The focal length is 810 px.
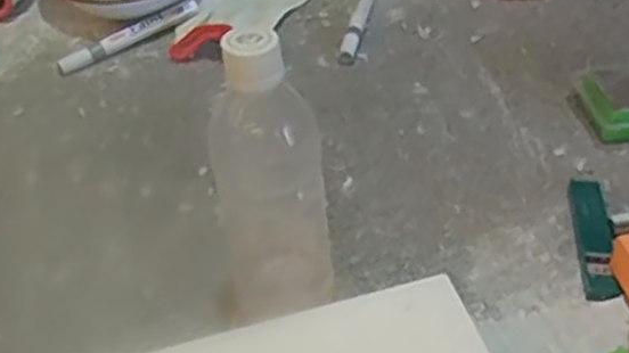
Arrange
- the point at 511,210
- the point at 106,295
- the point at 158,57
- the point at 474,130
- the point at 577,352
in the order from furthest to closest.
the point at 158,57 → the point at 474,130 → the point at 511,210 → the point at 106,295 → the point at 577,352

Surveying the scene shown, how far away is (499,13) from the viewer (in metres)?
0.81

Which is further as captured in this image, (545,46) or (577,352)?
(545,46)

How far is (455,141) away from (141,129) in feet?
0.85

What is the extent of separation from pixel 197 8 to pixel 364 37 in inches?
6.37

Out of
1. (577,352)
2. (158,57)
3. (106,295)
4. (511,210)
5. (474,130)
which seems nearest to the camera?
(577,352)

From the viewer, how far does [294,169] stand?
18.33 inches

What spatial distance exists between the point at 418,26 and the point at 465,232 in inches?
10.40

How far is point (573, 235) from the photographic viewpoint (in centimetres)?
59.0

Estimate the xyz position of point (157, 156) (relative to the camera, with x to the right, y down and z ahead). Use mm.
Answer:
(-124, -16, 660)

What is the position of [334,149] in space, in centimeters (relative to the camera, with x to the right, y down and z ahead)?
(1.7, -2.2, 67.1)

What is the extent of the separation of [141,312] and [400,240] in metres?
0.19

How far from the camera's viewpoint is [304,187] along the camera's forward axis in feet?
1.57

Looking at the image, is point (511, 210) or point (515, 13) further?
point (515, 13)

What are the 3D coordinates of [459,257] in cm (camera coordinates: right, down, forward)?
(10.5, 5.9, 58.3)

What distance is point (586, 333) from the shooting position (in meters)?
0.52

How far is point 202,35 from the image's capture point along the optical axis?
76.0 cm

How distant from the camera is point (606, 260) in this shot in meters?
0.55

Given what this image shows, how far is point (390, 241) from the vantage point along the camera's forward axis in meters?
0.60

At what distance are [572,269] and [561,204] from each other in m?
0.06

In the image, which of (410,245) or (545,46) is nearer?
(410,245)

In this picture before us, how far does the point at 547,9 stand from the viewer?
32.04 inches

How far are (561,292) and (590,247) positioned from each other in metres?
0.05
